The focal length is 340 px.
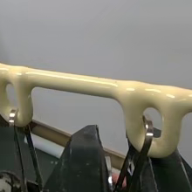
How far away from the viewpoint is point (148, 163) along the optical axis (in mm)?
78

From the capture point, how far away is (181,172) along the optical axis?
0.075 meters

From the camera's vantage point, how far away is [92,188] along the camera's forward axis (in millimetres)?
68

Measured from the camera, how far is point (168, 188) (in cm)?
7.0

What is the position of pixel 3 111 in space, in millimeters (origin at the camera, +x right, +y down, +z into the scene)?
(-26, 4, 96)

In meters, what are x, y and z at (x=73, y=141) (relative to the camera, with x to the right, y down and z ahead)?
(-0.006, 0.012, 0.086)

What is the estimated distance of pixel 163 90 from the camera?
7.4cm

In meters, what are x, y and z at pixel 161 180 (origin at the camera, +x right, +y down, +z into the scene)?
(0.014, 0.018, 0.072)

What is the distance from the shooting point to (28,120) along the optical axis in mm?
96

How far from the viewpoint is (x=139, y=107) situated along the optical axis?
7.6cm

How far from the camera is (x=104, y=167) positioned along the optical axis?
2.96 inches

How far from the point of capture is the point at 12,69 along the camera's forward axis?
9.0cm
